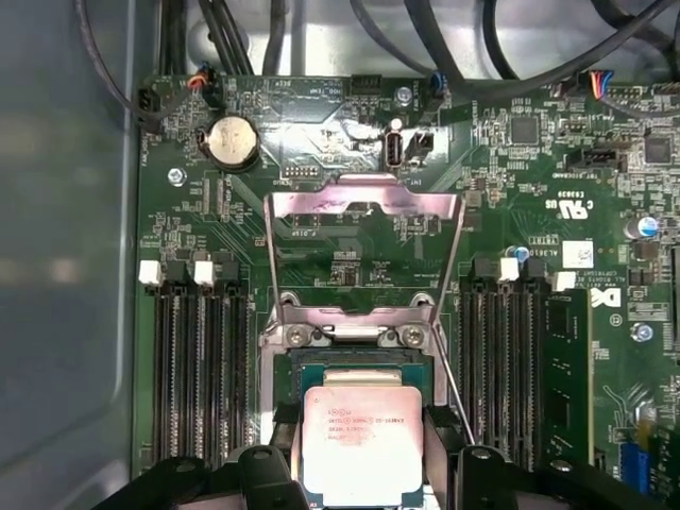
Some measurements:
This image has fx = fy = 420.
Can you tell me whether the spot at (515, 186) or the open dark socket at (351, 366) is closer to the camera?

open dark socket at (351, 366)

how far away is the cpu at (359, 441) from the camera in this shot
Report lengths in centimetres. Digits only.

14.6

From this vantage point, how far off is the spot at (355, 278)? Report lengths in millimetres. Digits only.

176

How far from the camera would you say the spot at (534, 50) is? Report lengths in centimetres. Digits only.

19.6

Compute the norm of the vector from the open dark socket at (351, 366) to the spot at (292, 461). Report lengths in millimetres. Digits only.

45

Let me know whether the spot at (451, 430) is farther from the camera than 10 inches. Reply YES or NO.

NO.

